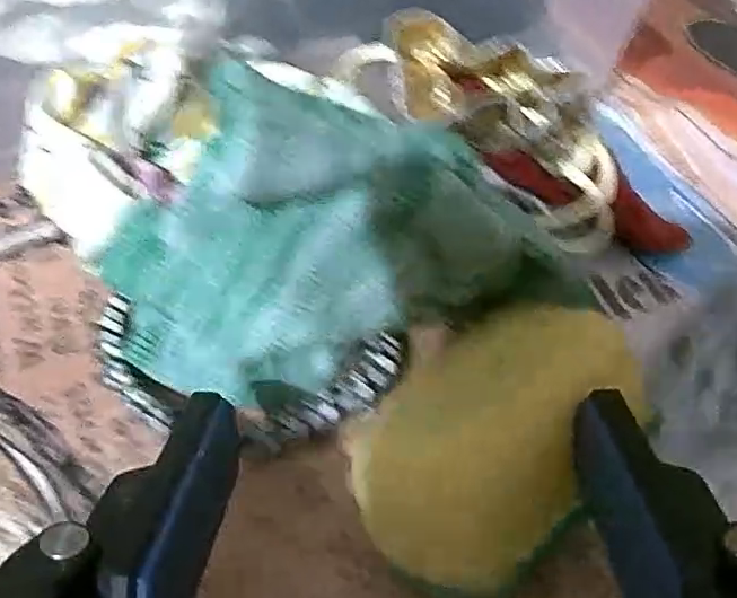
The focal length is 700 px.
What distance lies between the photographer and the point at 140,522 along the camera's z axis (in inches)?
3.27

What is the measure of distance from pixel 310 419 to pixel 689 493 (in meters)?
0.080

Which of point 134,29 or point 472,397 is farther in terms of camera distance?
point 134,29

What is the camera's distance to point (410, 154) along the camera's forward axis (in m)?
0.114

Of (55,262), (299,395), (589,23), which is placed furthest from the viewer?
(589,23)

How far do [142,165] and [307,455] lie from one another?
7.3 cm

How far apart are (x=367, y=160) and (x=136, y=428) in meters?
0.076

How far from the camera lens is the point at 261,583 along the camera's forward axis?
0.123 metres

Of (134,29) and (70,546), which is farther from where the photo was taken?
(134,29)

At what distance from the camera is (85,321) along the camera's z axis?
0.156m

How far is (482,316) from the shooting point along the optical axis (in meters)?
0.134

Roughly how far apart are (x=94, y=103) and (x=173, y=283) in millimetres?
52

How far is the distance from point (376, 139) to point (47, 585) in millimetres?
83

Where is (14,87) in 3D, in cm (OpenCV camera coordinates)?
(-8.9, -5.0, 15.1)

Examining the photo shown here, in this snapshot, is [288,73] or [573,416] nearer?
[573,416]

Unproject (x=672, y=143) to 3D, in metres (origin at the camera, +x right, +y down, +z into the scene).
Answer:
(0.115, -0.057, 0.240)

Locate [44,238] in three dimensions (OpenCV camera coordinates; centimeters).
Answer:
(-8.5, -1.4, 16.7)

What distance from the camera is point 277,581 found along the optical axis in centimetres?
12.4

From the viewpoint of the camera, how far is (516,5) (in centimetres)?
19.3

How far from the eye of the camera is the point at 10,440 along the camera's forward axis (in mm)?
132

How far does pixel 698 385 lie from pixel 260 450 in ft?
0.305

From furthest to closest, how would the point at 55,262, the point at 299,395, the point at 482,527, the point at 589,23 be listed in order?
the point at 589,23, the point at 55,262, the point at 299,395, the point at 482,527

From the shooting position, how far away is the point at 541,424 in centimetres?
11.3
